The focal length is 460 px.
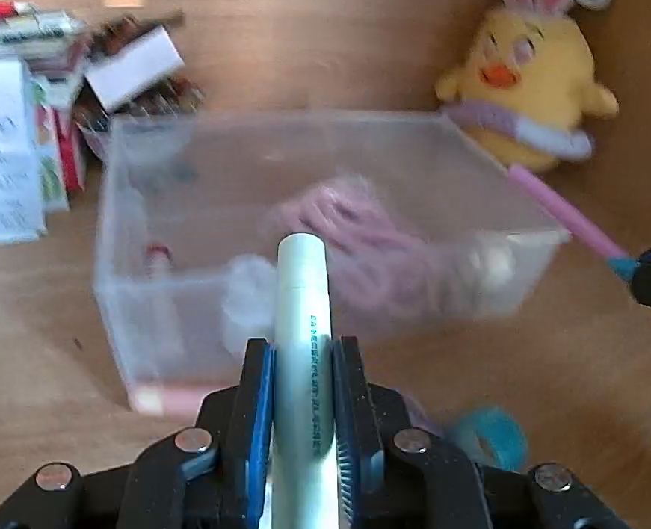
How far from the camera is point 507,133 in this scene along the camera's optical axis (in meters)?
0.387

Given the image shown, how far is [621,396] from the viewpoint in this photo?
249 mm

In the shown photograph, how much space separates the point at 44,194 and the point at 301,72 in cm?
27.3

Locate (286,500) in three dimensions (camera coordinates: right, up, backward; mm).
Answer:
(-8, -55, -96)

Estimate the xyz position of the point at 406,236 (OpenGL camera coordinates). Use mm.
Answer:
(54, 18, -299)

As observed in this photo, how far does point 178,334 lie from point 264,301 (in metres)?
0.041

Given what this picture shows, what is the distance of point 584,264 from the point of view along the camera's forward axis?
355mm

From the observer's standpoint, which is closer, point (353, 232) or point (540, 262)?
point (540, 262)

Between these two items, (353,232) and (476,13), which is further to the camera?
(476,13)

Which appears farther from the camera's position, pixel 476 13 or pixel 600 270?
pixel 476 13

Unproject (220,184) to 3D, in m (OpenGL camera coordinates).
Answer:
(-0.076, 0.058, -0.324)

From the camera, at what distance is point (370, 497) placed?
0.232ft

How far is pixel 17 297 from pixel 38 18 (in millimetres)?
210

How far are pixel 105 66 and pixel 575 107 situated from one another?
42.0cm

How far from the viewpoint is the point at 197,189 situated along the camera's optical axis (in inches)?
12.61

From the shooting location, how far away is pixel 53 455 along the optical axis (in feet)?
0.576

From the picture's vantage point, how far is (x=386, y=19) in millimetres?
427

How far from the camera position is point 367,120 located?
1.086 ft

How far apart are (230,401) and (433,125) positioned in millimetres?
314

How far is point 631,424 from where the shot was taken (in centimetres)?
23.1

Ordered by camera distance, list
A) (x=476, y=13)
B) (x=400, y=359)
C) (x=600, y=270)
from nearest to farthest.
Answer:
(x=400, y=359) → (x=600, y=270) → (x=476, y=13)

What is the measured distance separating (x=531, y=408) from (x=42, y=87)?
1.208 feet

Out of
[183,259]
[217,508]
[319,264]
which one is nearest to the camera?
[217,508]
